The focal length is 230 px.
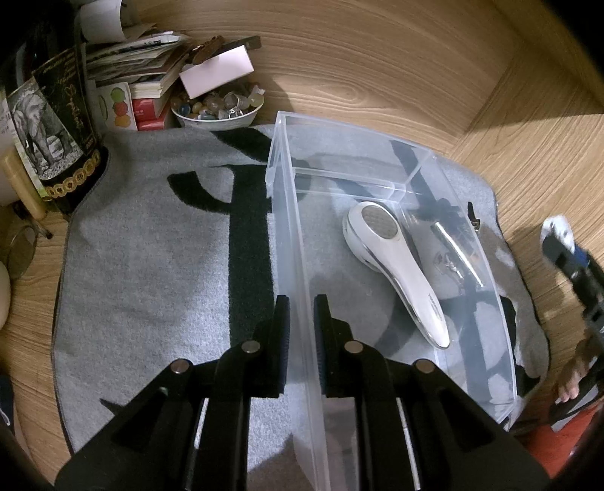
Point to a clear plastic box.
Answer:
(295, 212)

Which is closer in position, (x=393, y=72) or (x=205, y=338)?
(x=205, y=338)

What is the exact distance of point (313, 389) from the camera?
3.10 inches

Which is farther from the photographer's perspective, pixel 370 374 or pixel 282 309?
pixel 282 309

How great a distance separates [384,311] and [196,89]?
274 millimetres

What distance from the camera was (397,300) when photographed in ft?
0.622

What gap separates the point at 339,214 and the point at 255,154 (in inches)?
4.25

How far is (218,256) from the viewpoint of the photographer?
6.65 inches

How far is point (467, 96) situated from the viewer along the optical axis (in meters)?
0.281

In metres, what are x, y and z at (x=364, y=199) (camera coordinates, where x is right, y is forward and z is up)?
(0.067, 0.241, 0.049)

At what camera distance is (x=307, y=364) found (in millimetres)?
85

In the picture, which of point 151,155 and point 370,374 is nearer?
point 370,374

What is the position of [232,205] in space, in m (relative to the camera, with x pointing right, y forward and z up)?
(-0.060, 0.196, 0.035)

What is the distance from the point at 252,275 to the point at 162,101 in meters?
0.198

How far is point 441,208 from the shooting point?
191 millimetres

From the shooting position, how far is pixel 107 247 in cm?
14.3

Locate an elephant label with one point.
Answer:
[49,125]

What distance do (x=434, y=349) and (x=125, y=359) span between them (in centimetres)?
25.2

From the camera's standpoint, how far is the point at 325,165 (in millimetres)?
213
